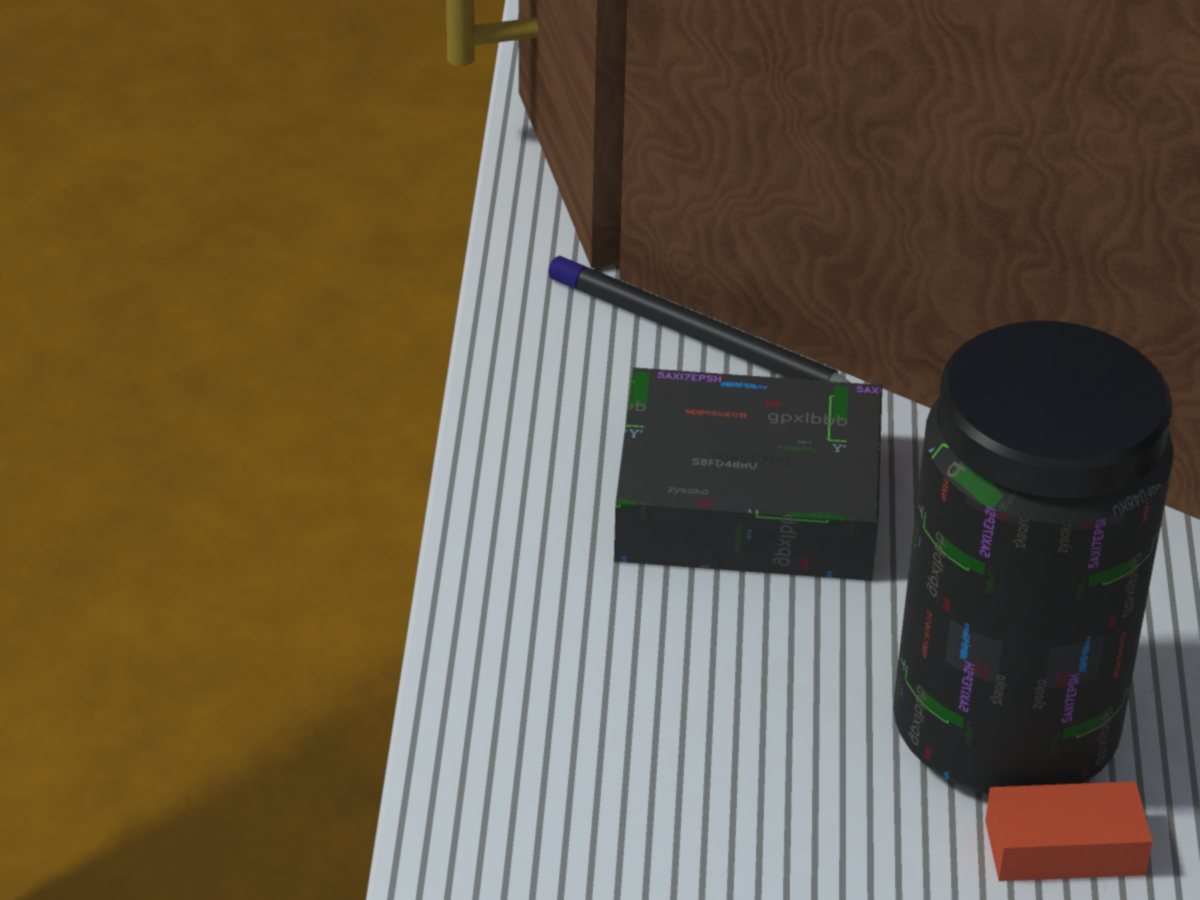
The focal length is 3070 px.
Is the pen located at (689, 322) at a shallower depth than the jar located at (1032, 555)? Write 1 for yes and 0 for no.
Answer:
0
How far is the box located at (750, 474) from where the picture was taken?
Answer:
The box located at (750, 474) lies at roughly 1.037 m from the camera.
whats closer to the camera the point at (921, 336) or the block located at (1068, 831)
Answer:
Checking the point at (921, 336) against the block located at (1068, 831), the one with less depth is the block located at (1068, 831).
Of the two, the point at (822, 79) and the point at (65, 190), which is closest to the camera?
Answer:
Between the point at (822, 79) and the point at (65, 190), the one that comes first in depth is the point at (822, 79).
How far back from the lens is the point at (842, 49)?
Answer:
The distance between the lens and the point at (842, 49) is 1.039 m.
